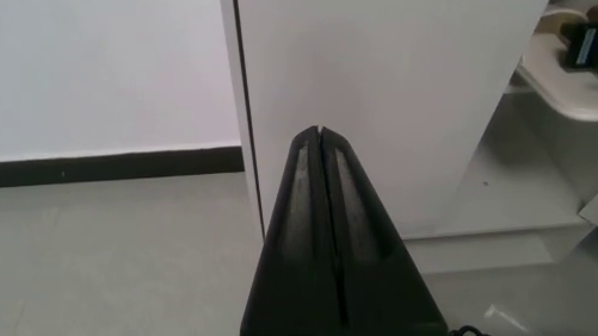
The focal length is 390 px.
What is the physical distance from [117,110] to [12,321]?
33.9 centimetres

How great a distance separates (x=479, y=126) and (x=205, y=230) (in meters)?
0.437

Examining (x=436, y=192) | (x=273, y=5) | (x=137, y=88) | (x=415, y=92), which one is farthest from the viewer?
(x=137, y=88)

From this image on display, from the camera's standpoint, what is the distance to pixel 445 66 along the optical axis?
0.288m

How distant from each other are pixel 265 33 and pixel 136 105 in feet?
1.288

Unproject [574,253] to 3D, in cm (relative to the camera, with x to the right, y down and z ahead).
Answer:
(43.4, 13.4, 62.2)

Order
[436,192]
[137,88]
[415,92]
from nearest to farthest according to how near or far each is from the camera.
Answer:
[415,92], [436,192], [137,88]

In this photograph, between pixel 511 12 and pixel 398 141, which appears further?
pixel 398 141

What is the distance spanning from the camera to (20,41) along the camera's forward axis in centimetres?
48.6

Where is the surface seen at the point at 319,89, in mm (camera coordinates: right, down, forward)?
(15, -59, 291)

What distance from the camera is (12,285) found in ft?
1.875

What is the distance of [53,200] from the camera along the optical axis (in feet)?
2.144

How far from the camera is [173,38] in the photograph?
1.648 ft

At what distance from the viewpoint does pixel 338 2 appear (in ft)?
0.793

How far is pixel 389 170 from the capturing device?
373 millimetres

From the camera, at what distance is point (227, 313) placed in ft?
1.807

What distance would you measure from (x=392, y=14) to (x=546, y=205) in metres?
0.394

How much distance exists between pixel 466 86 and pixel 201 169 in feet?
1.564

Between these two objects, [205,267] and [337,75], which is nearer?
[337,75]

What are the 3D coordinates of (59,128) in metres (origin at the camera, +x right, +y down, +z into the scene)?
(-0.377, -0.063, 0.592)

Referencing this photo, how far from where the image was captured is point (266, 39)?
0.254 meters

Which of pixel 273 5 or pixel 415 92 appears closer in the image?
pixel 273 5

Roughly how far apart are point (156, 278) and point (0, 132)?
338mm
